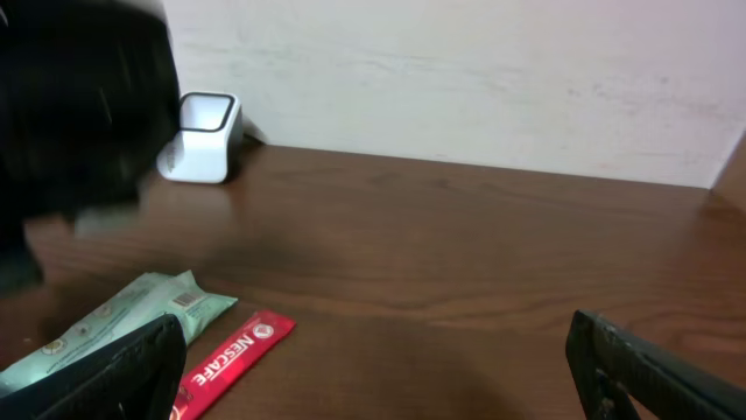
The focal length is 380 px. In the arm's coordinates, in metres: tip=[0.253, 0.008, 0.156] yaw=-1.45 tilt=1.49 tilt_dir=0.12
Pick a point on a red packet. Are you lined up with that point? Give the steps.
Red packet: pixel (205, 383)
Where the gripper would land if lowered vertically: below the picture
Offset right in the picture ≈ -0.100 m
Offset up in the picture ≈ 0.093 m
Picture right, in the arm's axes = (cos(yaw), sin(yaw)) = (cos(-1.45), sin(-1.45)) = (0.121, -0.993)
Picture up, in the arm's axes = (-sin(yaw), cos(yaw)) = (0.993, 0.121)
Move = offset right * picture right + offset up * picture up = -0.100 * (0.121, -0.993) + 0.093 * (0.993, 0.121) = (0.080, 0.111) m
Goal = tip + move = (0.253, 0.008) + (0.080, 0.111) = (0.333, 0.119) m
Length of the move = sqrt(0.080^2 + 0.111^2) = 0.137 m
Lined up (within 0.02 m)? 0.137 >= 0.02, so no
